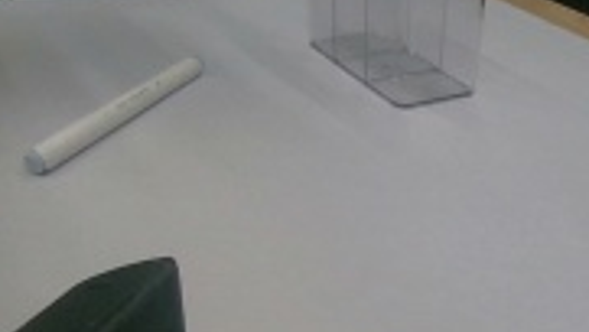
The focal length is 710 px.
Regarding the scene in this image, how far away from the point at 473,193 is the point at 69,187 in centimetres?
19.1

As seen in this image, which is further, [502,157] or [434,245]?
[502,157]

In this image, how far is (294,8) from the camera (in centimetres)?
60.6

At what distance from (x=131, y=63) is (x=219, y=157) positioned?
147 mm

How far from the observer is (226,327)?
0.862 feet

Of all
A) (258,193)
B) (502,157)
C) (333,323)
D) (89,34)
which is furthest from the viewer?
(89,34)

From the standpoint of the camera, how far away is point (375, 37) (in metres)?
0.434

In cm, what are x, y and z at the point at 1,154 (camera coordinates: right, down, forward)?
(-14.2, -0.4, 38.4)

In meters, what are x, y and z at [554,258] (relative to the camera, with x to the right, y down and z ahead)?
(0.113, 0.040, 0.292)

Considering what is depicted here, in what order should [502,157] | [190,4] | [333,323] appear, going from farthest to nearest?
[190,4] > [502,157] > [333,323]

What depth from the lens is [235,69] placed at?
0.486 metres

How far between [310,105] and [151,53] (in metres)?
0.132

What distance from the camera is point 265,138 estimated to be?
1.305ft

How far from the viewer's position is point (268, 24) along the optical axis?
1.856 feet

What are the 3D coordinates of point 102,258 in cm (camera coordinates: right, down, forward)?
(-7.6, 3.9, 30.2)

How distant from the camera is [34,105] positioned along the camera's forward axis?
0.433 m

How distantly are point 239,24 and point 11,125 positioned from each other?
205mm

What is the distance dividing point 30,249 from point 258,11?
0.332 metres

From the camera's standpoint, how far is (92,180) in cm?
35.9

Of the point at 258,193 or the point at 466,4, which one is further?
the point at 466,4

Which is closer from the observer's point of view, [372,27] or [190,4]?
[372,27]

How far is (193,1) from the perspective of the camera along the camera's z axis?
0.616 meters
